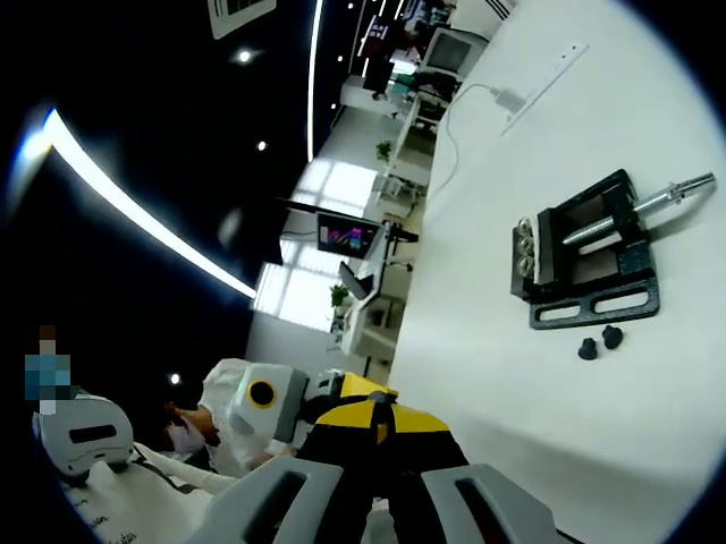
From where the picture was taken, the spot at (403,292) is about 3.26 metres away.
The depth at the spot at (526,272) is 0.19 metres.
Going straight from the spot at (403,292) to the spot at (470,193) covers 2.81 metres.
Of the spot at (470,193) and the spot at (445,401), the one farther from the camera is the spot at (470,193).
